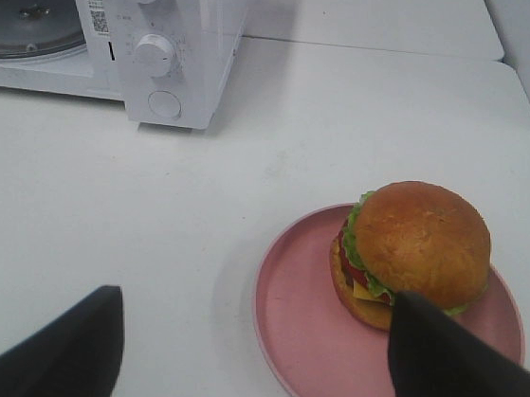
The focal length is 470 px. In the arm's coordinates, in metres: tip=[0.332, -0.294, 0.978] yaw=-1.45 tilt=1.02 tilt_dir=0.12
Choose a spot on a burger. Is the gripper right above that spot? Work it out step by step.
Burger: at (413, 253)
Going straight down, the gripper lands: below the picture
Error right in the picture: about 0.103 m
Error up in the picture: about 0.112 m
Picture right, in the arm's axes = (cos(yaw), sin(yaw)) = (cos(-1.45), sin(-1.45)) = (0.121, -0.993)
Picture up, in the arm's axes = (-sin(yaw), cos(yaw)) = (0.993, 0.121)
Move = error right * picture right + error up * picture up = 0.103 * (0.121, -0.993) + 0.112 * (0.993, 0.121) = (0.124, -0.089) m
Target = tip + move = (0.332, -0.294) + (0.124, -0.089) = (0.456, -0.383) m
Distance to move = sqrt(0.124^2 + (-0.089)^2) = 0.153 m
Lined up (within 0.02 m)? 0.153 >= 0.02, so no
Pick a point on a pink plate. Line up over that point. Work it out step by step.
Pink plate: at (311, 352)
Going straight down, the gripper lands: below the picture
Error right in the picture: about 0.043 m
Error up in the picture: about 0.079 m
Picture right, in the arm's axes = (cos(yaw), sin(yaw)) = (cos(-1.45), sin(-1.45)) = (0.121, -0.993)
Picture up, in the arm's axes = (-sin(yaw), cos(yaw)) = (0.993, 0.121)
Move = error right * picture right + error up * picture up = 0.043 * (0.121, -0.993) + 0.079 * (0.993, 0.121) = (0.084, -0.033) m
Target = tip + move = (0.332, -0.294) + (0.084, -0.033) = (0.416, -0.327) m
Distance to move = sqrt(0.084^2 + (-0.033)^2) = 0.090 m
Lined up before the move (within 0.02 m)? 0.090 >= 0.02, so no
